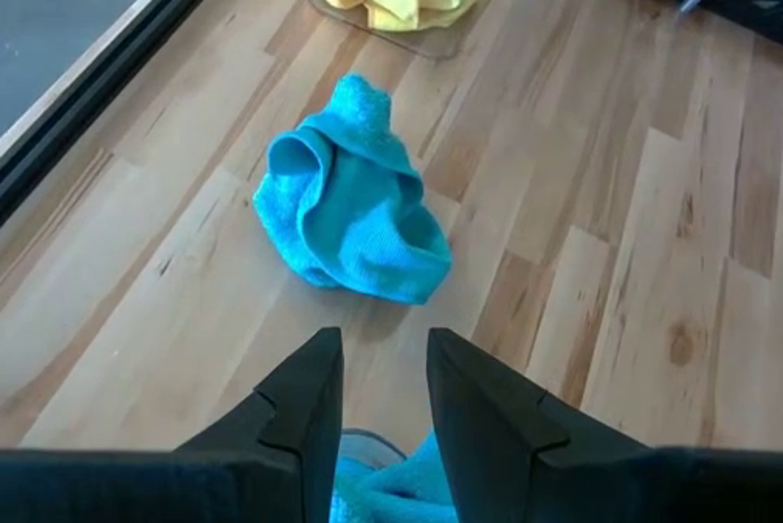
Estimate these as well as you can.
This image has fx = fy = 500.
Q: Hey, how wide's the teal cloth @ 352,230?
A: Around 111 millimetres.
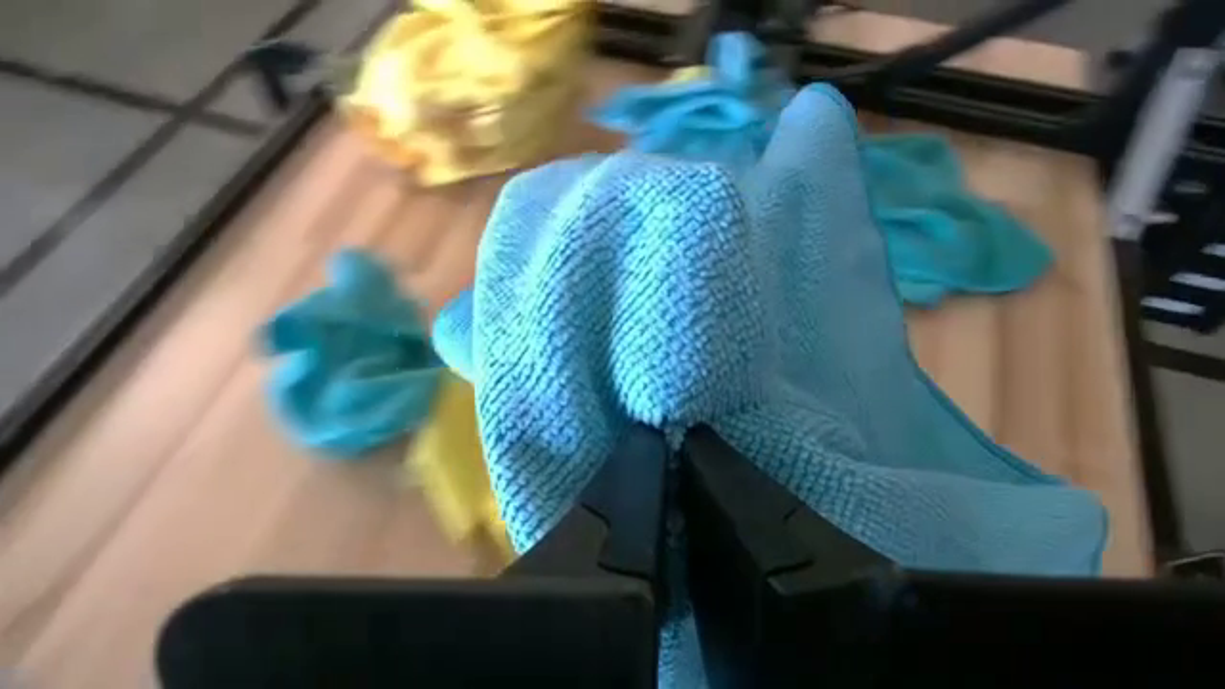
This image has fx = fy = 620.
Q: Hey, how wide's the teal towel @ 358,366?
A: Around 101 millimetres.
